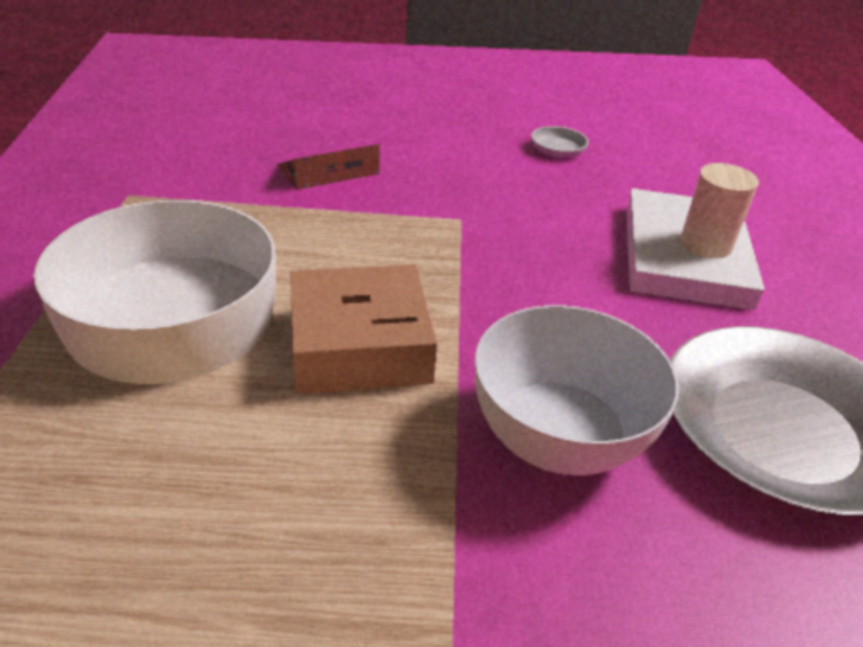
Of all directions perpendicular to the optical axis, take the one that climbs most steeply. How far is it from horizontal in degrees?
approx. 51 deg
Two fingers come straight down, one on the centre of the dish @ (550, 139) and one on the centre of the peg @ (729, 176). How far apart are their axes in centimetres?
approx. 21 cm
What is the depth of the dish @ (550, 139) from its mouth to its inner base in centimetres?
approx. 1 cm
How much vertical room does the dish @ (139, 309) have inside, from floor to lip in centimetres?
approx. 4 cm
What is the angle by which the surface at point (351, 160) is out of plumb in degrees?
approx. 0 deg
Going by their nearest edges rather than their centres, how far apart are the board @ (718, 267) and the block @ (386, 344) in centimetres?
approx. 16 cm
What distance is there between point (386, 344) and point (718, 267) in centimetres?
approx. 27 cm
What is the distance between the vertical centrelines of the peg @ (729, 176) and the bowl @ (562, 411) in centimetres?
approx. 23 cm
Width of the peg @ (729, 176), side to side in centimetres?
approx. 4 cm
